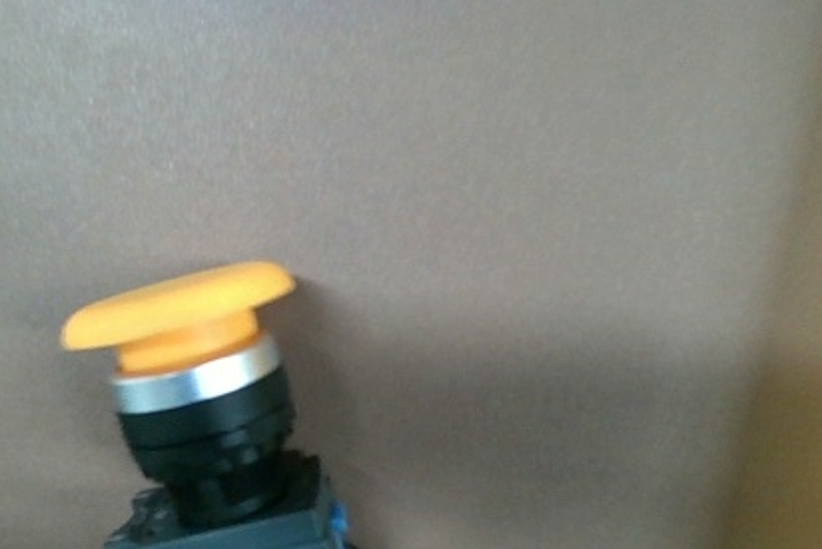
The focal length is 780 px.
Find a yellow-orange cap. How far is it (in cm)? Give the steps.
Location: (182, 322)
Edge pixels: (82, 349), (275, 298)
Span in pixels = sqrt((275 - 82)^2 + (349 - 298)^2) = 200 px
True span ≈ 3.3 cm
Distance from the camera = focal length * true span / span in pixels = 780 * 3.3 / 200 = 12.9 cm
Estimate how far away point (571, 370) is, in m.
0.152
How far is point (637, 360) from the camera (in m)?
0.151
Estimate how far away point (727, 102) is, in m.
0.144
